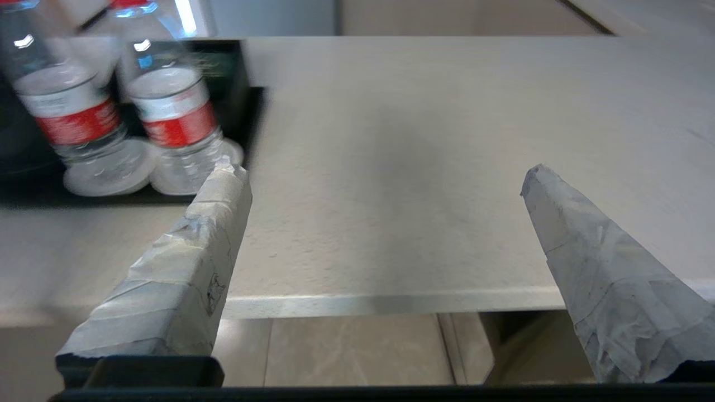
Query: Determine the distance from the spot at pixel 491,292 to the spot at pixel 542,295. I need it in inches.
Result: Straight line: 2.0 in.
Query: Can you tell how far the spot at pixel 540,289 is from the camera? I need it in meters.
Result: 0.337 m, roughly.
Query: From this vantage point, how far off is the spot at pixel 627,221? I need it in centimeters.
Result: I'd say 38.1 cm.
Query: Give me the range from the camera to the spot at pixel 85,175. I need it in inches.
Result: 15.6 in from the camera.
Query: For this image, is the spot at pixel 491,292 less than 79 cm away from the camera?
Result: yes
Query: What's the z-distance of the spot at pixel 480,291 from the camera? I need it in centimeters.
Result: It's about 33.6 cm away.
